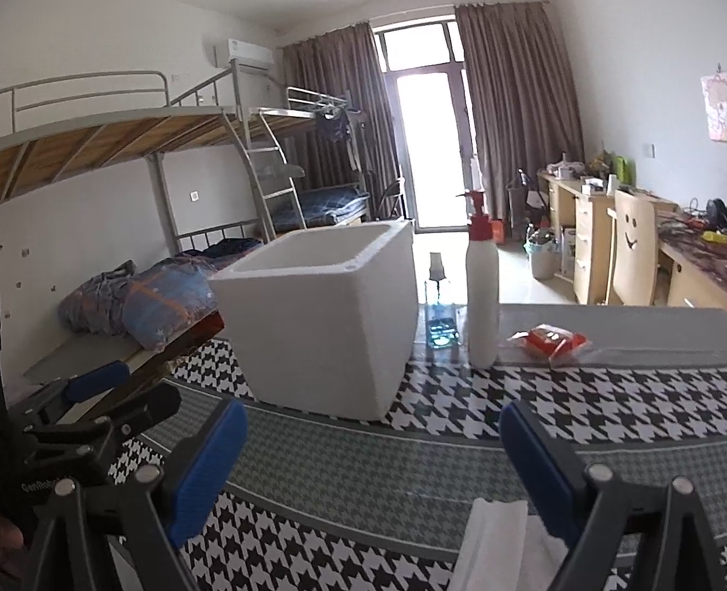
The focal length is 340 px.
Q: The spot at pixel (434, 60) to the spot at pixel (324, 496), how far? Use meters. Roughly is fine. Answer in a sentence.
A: The straight-line distance between the spot at pixel (434, 60) and the spot at pixel (324, 496) is 4.21 m.
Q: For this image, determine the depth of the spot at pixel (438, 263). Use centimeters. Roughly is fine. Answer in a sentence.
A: The depth of the spot at pixel (438, 263) is 40 cm.
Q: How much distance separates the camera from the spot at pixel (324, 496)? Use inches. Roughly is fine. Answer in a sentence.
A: Measured from the camera, the spot at pixel (324, 496) is 10 in away.
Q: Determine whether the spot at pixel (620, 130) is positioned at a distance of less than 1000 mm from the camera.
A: No.
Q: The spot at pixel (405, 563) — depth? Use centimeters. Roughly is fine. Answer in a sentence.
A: Looking through the camera, the spot at pixel (405, 563) is about 18 cm away.
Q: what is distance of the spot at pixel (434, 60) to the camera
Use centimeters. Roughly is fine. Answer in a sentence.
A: The distance between the lens and the spot at pixel (434, 60) is 316 cm.
